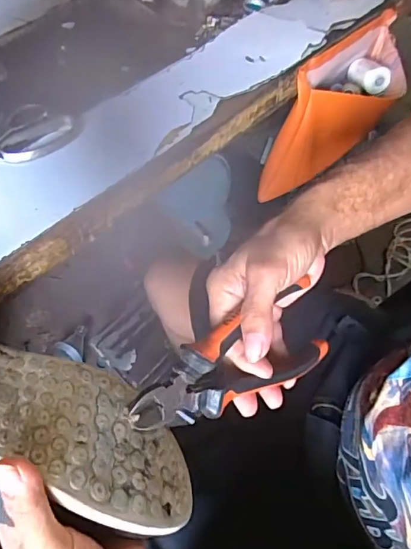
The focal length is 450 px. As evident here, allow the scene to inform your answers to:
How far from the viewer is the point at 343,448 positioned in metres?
0.438

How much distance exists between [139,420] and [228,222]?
1.121 feet

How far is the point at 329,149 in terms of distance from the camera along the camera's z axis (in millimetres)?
627

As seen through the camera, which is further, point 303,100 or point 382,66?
point 382,66

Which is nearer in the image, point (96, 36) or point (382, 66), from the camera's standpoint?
point (96, 36)

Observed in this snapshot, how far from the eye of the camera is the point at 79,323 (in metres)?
1.136

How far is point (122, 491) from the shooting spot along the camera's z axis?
0.275 metres

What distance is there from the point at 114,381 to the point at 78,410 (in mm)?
44

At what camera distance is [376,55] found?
2.092ft

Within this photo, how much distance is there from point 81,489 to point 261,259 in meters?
0.191

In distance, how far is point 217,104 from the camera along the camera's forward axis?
0.459 metres

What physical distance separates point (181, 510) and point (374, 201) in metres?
0.281

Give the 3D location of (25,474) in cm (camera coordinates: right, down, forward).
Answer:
(-9.8, 10.7, 23.3)

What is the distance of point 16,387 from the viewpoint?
271 millimetres

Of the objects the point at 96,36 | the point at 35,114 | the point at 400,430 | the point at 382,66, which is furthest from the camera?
the point at 382,66

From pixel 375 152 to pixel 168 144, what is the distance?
0.584ft

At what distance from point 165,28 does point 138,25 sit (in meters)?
0.039

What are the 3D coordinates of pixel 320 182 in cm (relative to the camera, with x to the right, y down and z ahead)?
(8.8, -7.6, 38.4)

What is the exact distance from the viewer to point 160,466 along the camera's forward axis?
314 mm

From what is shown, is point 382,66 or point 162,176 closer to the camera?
point 162,176

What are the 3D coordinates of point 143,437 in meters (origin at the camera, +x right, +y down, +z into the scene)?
(-0.047, 0.113, 0.318)

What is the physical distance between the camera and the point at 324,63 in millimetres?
547

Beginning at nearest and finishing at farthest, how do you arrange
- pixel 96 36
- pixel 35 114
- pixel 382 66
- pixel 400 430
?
pixel 400 430 → pixel 35 114 → pixel 96 36 → pixel 382 66
